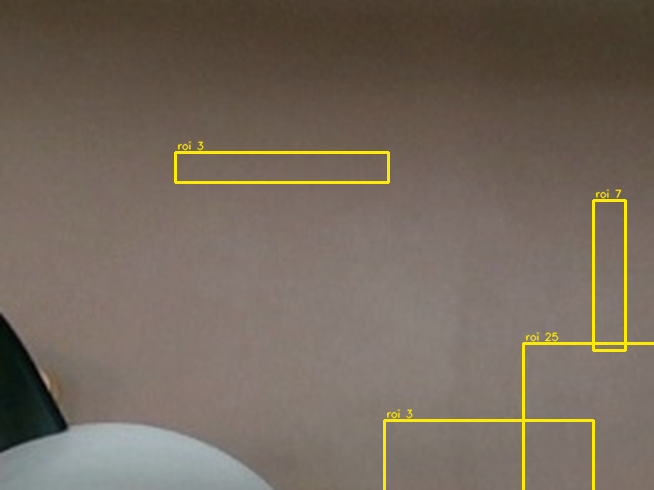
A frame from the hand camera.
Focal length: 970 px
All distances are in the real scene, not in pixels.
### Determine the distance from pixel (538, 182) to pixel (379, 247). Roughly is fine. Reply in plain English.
The distance is about 0.09 m.

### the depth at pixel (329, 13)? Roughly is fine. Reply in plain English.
Roughly 0.54 m.

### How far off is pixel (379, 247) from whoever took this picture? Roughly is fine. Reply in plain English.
I'd estimate 0.51 m.

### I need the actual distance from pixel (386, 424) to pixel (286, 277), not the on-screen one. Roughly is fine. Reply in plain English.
0.09 m or so.

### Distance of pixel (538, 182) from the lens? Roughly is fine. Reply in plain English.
Roughly 0.51 m from the viewpoint.

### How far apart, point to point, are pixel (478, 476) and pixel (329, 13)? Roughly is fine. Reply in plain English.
Estimated: 0.26 m.

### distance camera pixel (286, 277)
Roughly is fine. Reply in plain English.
About 0.51 m from the camera.

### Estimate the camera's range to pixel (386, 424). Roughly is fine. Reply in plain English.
It's roughly 0.50 m from the lens.

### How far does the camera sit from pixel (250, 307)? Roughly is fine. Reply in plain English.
Roughly 0.51 m from the viewpoint.

